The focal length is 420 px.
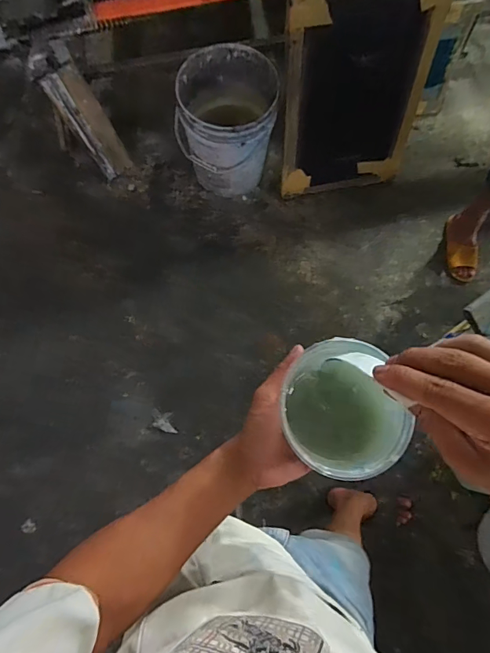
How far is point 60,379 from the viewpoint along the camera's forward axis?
4.645ft

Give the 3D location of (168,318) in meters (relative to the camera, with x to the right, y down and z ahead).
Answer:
(-0.261, -0.029, 1.445)

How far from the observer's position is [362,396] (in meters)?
0.403

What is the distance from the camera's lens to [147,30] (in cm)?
172.5

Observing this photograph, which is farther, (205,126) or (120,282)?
(120,282)

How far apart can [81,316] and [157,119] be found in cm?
78.9

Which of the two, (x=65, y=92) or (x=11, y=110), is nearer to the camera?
(x=65, y=92)

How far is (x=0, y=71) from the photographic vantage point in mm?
1653

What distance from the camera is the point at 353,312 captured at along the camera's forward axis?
1.438 m

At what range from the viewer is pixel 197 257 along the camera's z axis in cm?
150.5

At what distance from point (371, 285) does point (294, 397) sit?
1123 millimetres

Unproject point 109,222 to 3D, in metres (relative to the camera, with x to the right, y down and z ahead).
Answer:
(-0.491, -0.378, 1.530)

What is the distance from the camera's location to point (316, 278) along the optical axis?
1452 millimetres

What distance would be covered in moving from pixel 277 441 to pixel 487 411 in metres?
0.204

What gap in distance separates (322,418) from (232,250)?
1181 millimetres

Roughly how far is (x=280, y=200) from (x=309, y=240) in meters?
0.271

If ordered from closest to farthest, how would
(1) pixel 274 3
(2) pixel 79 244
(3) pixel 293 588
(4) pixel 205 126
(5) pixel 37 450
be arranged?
(3) pixel 293 588
(4) pixel 205 126
(5) pixel 37 450
(2) pixel 79 244
(1) pixel 274 3

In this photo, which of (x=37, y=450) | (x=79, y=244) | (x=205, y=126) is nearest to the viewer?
(x=205, y=126)

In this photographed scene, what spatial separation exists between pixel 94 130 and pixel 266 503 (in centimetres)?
134.7

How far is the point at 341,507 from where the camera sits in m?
1.144

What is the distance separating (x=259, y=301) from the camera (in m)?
1.469

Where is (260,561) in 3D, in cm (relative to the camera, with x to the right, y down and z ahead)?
(1.8, 26.9, 48.2)
